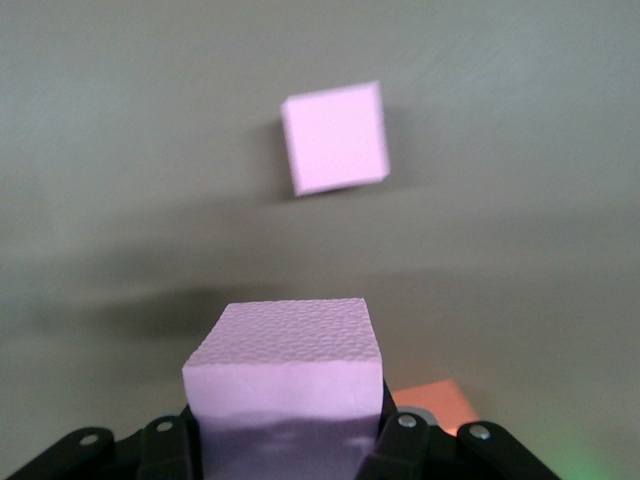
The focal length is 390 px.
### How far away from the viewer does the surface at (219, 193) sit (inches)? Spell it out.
Twelve inches.

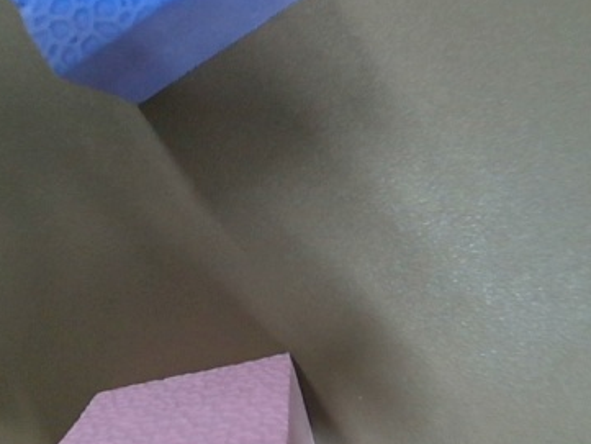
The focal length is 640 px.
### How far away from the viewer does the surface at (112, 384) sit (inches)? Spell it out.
Seven inches.

